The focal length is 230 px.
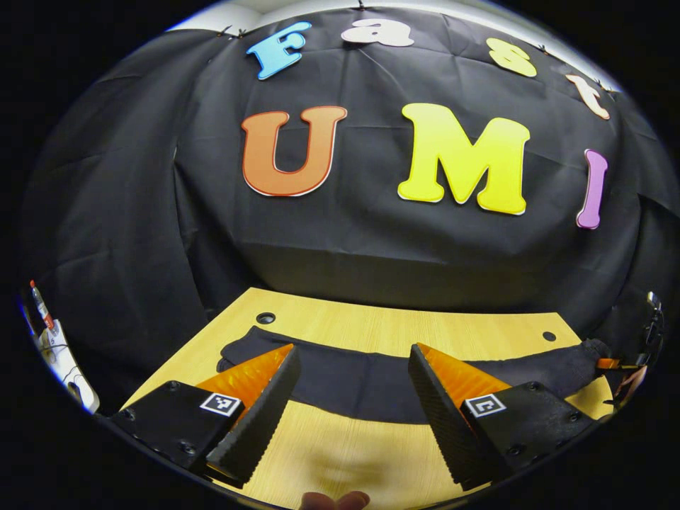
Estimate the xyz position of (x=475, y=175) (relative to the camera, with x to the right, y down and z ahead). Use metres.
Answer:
(0.334, -0.231, 0.462)

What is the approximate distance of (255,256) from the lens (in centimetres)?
67.4

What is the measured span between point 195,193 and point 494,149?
2.942 ft

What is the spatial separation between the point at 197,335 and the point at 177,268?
13.69 inches

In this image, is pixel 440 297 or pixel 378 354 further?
pixel 440 297

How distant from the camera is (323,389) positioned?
13.54 inches

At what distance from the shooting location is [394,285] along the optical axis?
61.3 centimetres

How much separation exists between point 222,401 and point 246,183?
2.157 feet

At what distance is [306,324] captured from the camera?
0.561 m

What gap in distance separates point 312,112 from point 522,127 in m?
0.586

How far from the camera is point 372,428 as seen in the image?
0.263 m

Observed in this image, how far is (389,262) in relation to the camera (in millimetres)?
581

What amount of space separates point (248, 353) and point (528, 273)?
0.788 m

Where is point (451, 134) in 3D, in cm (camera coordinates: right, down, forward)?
(27.0, -34.7, 44.4)

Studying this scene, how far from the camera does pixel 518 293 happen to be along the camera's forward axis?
0.541 m

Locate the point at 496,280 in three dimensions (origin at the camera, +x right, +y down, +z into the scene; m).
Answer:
(0.451, 0.082, 0.539)

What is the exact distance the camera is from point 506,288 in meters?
0.544

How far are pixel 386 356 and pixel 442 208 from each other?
16.56 inches

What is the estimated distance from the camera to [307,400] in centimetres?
31.5

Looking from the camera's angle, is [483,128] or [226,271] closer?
[483,128]

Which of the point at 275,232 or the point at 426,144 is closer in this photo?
the point at 426,144

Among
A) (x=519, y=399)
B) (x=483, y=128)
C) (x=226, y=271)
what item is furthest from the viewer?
(x=226, y=271)

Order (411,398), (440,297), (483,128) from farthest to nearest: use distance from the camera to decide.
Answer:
1. (440,297)
2. (483,128)
3. (411,398)
